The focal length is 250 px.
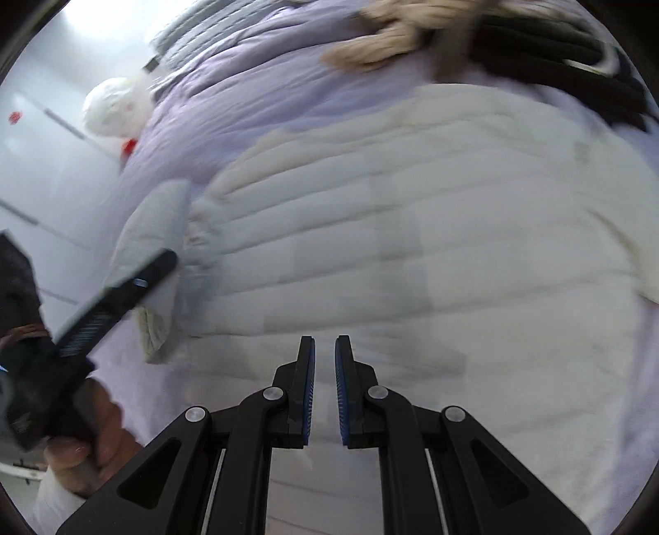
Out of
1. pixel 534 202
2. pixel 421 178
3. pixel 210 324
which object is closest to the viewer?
pixel 534 202

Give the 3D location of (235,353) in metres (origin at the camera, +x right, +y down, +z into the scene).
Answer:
(-0.073, 0.061, 0.197)

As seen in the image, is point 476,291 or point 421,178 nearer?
point 476,291

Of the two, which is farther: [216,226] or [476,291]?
[216,226]

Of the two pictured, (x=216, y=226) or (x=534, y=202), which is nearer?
(x=534, y=202)

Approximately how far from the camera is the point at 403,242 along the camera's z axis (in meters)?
0.17

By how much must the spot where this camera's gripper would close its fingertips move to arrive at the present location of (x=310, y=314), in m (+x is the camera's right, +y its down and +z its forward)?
(-0.010, -0.012, 0.053)

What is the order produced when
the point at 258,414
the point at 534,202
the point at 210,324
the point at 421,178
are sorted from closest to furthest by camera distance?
the point at 258,414, the point at 534,202, the point at 421,178, the point at 210,324

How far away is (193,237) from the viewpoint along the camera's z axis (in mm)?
249

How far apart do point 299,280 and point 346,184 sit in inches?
3.69

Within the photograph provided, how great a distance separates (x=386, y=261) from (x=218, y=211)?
192 mm

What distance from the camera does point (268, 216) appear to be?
0.761 ft

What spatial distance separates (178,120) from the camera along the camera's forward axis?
1.967ft

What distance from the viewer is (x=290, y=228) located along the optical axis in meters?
0.22

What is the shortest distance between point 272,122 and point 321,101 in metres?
0.08

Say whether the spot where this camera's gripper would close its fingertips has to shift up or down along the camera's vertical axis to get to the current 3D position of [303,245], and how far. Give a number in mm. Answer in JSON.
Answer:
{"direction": "up", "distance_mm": 65}

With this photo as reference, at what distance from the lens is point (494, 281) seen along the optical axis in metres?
0.13

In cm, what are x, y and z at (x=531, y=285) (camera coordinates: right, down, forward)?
(13.0, 0.3, 11.9)

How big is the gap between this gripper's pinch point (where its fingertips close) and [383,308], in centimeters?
5.3

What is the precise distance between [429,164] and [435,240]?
7.4 centimetres

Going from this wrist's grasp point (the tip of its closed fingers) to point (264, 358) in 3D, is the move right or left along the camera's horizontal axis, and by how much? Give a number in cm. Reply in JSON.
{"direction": "left", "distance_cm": 4.7}

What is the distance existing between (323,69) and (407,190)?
37.6cm

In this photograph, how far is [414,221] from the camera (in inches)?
6.73

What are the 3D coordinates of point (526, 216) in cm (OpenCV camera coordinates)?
(14.2, -4.5, 13.0)

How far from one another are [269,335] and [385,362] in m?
0.09

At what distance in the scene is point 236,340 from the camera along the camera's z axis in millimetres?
199

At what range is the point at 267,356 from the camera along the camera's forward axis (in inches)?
7.24
